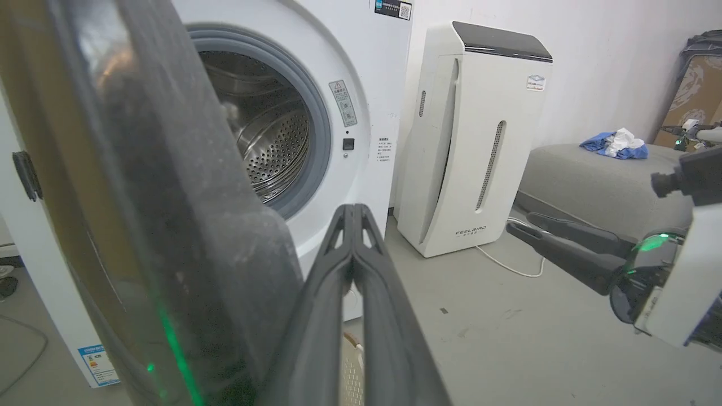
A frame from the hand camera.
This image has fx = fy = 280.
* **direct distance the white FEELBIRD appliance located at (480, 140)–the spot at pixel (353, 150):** 19.3 inches
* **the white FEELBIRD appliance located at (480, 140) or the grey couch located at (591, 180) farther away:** the grey couch
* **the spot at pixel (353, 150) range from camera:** 20.7 inches
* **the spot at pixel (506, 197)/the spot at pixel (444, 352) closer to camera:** the spot at pixel (444, 352)
